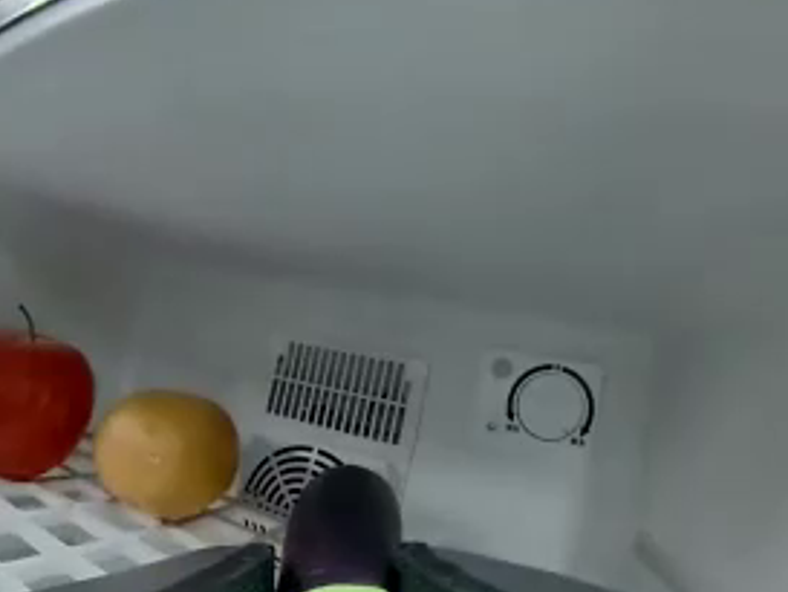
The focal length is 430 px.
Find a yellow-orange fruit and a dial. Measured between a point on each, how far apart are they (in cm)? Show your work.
Yellow-orange fruit: at (165, 449), depth ≈ 16.9 cm
Dial: at (552, 405), depth ≈ 21.0 cm
Offset across the image ≈ 18.2 cm
Depth offset = 21.0 - 16.9 = 4.1 cm
Straight-line distance = √(offset across the image² + depth offset²) = √(18.2² + 4.1²) = 18.7 cm
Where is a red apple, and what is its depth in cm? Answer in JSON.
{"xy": [12, 405], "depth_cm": 16.7}
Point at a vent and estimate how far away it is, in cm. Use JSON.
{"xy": [342, 388], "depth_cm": 25.5}
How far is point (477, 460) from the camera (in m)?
0.220
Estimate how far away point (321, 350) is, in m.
0.264
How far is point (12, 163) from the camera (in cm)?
16.6
